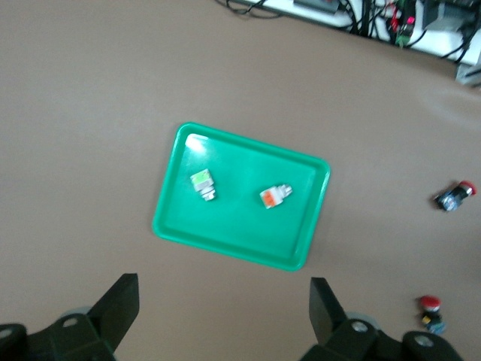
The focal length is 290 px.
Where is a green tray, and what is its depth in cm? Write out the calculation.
Location: (233, 225)
Opposite edges: (165, 177), (317, 218)
Size in pixels = sqrt((317 - 165)^2 + (218 - 177)^2) = 157 px
Real size: about 34.0 cm
Depth = focal length * real size / size in pixels = 290 * 34.0 / 157 = 62.8 cm
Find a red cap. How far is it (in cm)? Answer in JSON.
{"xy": [428, 301], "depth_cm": 66.5}
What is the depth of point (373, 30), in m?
0.64
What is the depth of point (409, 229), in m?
0.67
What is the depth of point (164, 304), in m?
0.65
